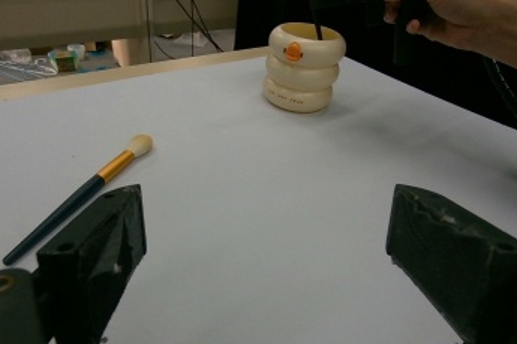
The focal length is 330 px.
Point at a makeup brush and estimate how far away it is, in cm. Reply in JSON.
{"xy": [141, 144], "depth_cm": 34.3}
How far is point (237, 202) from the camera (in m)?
0.308
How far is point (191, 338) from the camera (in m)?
0.207
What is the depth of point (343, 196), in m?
0.332
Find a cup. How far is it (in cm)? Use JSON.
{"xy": [303, 57], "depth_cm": 40.4}
